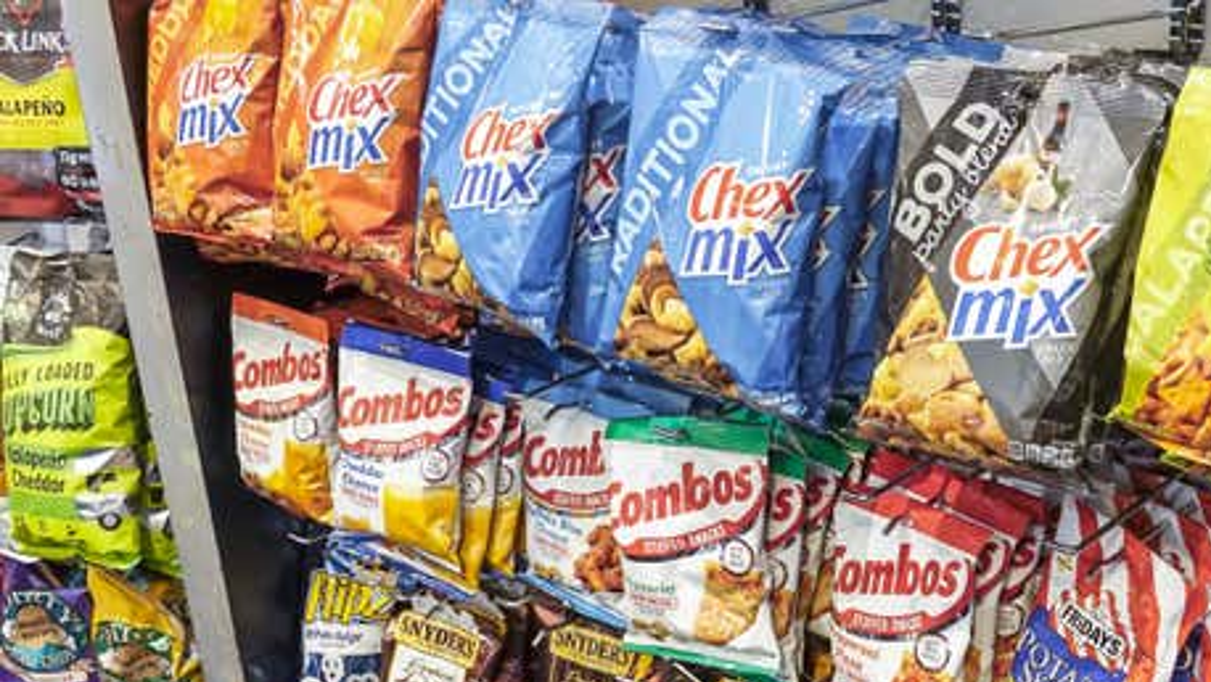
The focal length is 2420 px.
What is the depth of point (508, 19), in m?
1.430
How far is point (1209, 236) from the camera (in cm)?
120.2
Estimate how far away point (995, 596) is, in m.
1.439
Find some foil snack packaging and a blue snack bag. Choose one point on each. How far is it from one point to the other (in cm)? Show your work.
Foil snack packaging: pixel (1008, 255), depth ~ 125.1 cm
Blue snack bag: pixel (723, 210), depth ~ 132.0 cm
Difference across the image ~ 15.4 cm
Depth difference = 132.0 - 125.1 = 6.9 cm
Straight-line distance = sqrt(difference across the image**2 + depth difference**2) = sqrt(15.4**2 + 6.9**2) = 16.9 cm
